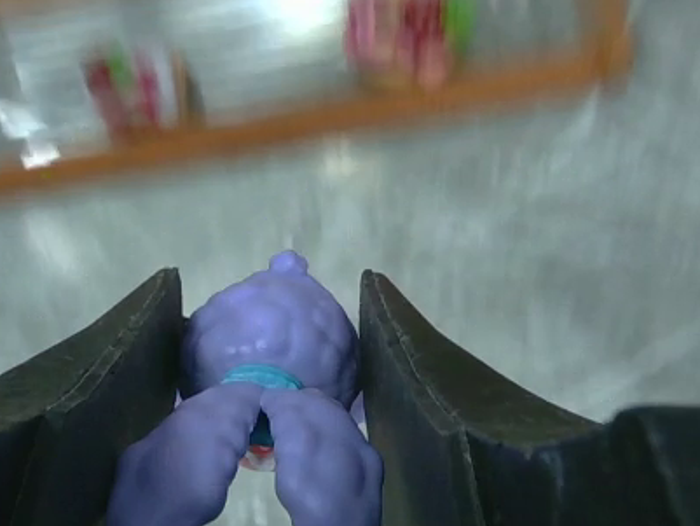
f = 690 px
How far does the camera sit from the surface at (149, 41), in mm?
390 mm.
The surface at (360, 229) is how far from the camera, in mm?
381 mm.
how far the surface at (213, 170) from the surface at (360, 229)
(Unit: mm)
91 mm.
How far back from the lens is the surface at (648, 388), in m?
0.369 m.
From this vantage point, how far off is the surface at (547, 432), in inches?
2.8 in.
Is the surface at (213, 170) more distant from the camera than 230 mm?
Yes.
